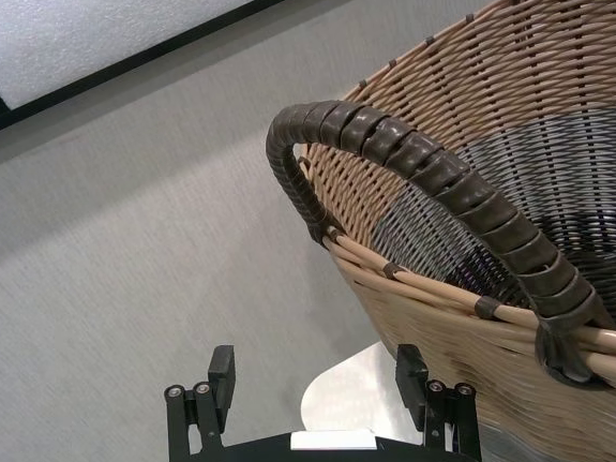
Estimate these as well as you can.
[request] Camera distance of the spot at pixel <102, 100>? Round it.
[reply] Approximately 0.43 metres.
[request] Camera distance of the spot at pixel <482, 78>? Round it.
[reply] Approximately 0.42 metres.
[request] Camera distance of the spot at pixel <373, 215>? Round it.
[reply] Approximately 0.41 metres.
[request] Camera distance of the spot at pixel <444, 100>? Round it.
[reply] Approximately 0.43 metres.
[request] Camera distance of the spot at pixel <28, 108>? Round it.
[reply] Approximately 0.39 metres.
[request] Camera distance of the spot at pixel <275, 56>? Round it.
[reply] Approximately 0.47 metres.
